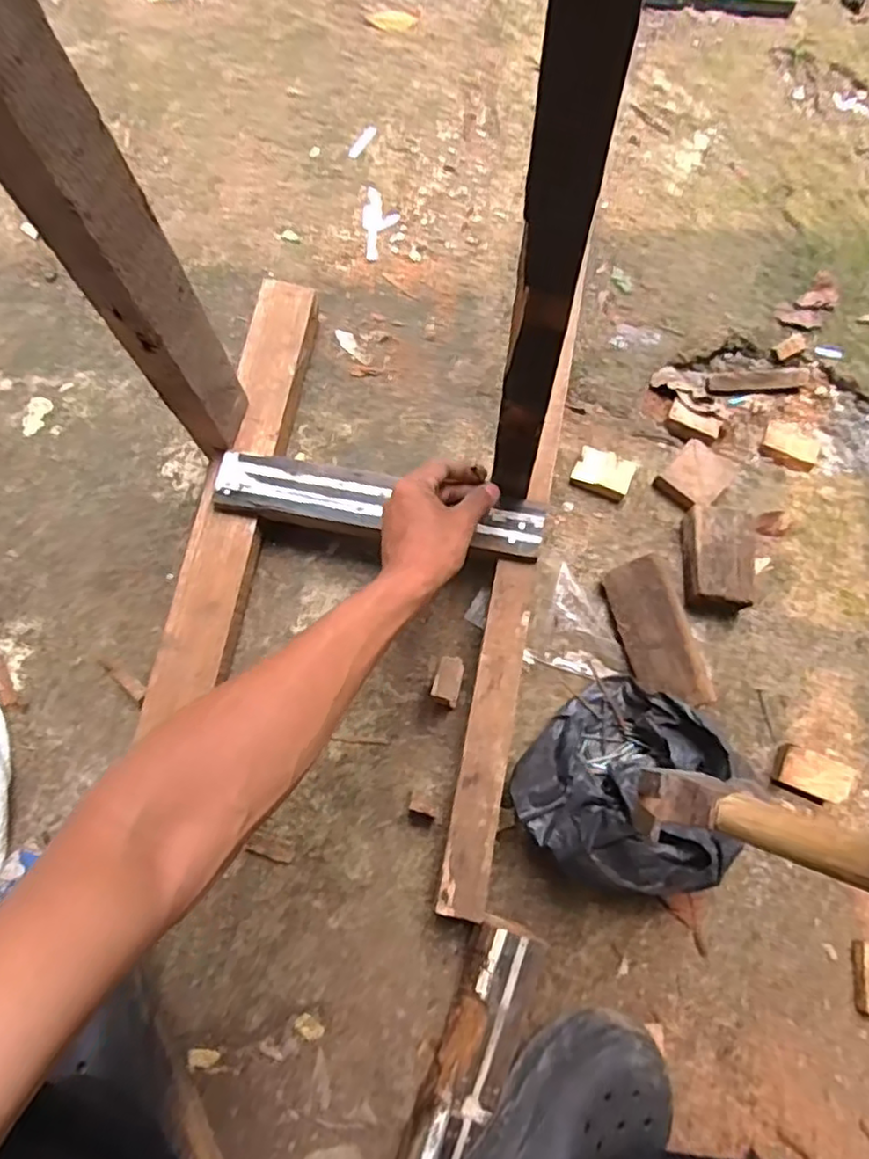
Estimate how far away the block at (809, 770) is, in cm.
60.0
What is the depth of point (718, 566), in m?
0.635
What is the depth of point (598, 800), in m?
0.533
